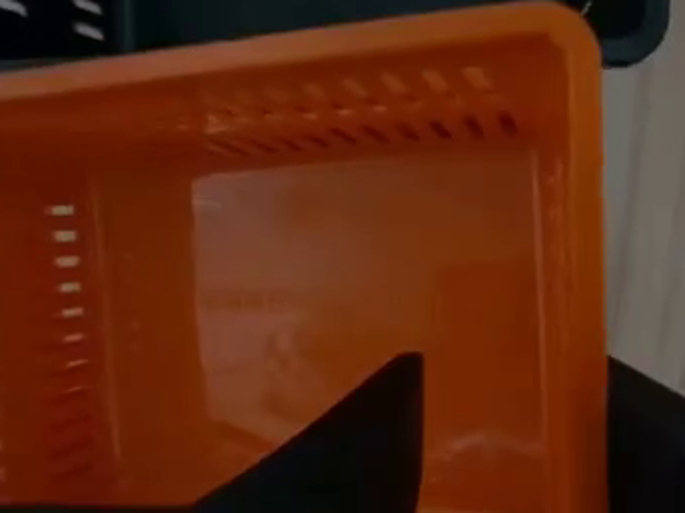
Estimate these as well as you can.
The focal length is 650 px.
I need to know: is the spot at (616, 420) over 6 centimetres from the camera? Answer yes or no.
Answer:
Yes
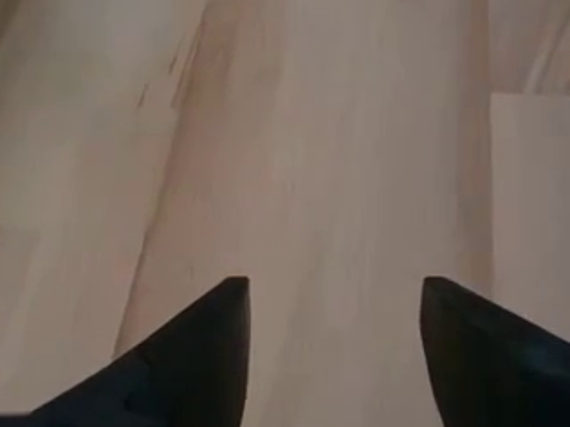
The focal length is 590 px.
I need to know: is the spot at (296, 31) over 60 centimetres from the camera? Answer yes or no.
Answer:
No
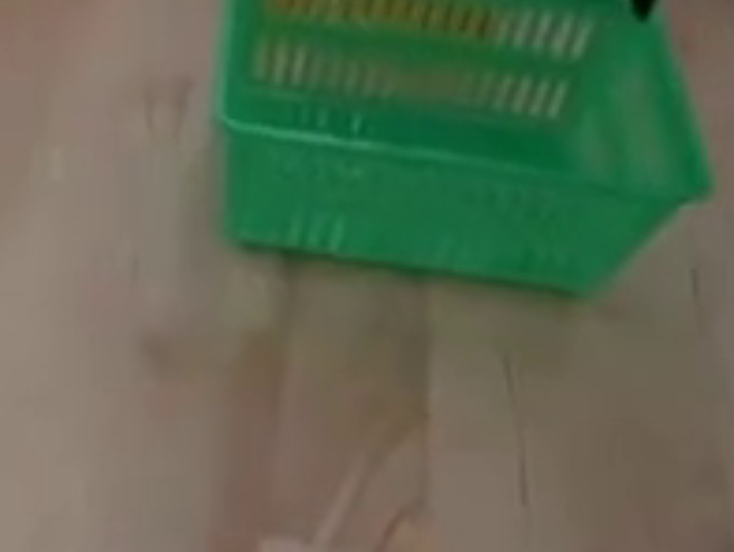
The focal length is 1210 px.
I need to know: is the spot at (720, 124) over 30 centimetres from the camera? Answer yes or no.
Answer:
Yes
